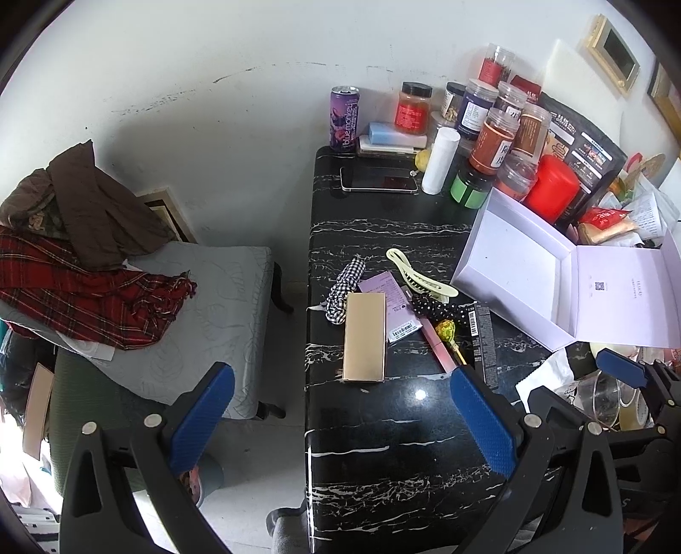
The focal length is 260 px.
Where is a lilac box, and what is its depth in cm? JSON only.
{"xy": [564, 293], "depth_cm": 35.0}
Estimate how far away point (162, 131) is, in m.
0.436
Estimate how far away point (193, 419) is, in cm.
7.2
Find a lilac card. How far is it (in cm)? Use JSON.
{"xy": [400, 320], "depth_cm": 32.1}
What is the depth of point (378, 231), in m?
0.408
